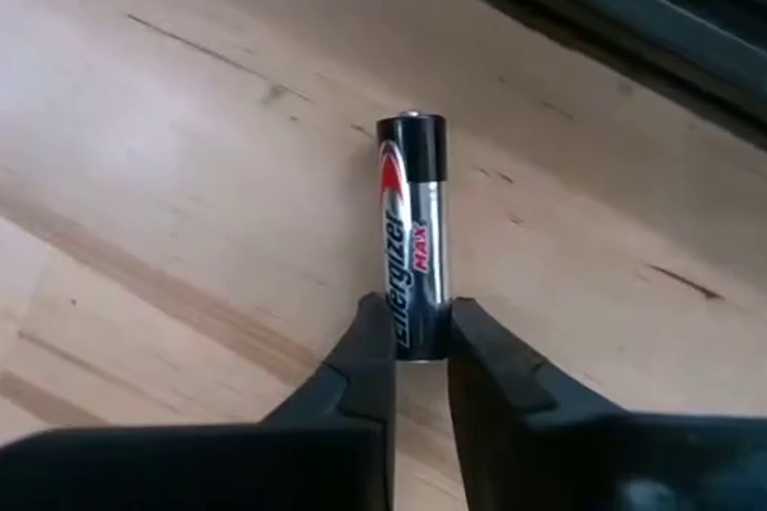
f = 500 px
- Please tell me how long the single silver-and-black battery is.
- 4.4 centimetres end to end.
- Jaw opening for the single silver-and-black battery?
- Something like 1.1 centimetres.
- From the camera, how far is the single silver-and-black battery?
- The depth is 8.7 centimetres.
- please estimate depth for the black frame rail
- Its depth is about 8.5 centimetres.
